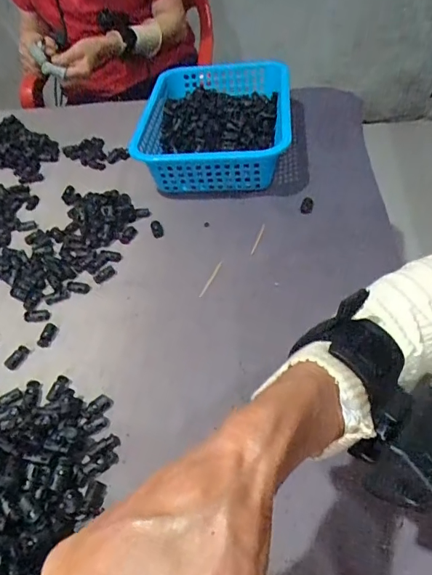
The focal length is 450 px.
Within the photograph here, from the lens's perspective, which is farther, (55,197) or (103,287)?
(55,197)

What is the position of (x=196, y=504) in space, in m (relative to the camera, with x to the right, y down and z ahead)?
(-0.007, 0.074, 0.154)

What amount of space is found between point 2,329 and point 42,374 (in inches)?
3.49

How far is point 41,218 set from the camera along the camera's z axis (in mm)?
658

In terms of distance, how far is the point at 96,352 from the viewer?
489 millimetres

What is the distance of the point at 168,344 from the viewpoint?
49.1 cm

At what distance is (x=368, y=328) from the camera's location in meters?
0.24

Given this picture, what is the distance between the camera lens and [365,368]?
0.798 feet

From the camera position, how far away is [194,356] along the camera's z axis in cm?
48.2

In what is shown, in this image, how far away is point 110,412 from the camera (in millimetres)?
438

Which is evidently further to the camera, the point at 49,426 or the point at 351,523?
the point at 49,426

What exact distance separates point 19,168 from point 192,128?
1.006ft

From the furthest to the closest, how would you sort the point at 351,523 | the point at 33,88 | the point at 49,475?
1. the point at 33,88
2. the point at 49,475
3. the point at 351,523

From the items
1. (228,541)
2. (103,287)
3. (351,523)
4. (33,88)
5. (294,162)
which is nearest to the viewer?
(228,541)

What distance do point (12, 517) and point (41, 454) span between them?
0.180 ft

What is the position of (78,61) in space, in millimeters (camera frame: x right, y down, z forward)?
(-270, -446, 896)

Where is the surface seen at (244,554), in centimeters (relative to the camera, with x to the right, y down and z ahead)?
(0.9, 8.5, 14.5)

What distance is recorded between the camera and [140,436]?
0.42 meters

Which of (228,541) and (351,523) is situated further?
(351,523)

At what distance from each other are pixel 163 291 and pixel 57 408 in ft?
0.60

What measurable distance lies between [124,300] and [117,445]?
180 mm

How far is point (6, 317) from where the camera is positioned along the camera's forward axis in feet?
1.75

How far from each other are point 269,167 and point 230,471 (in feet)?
1.70
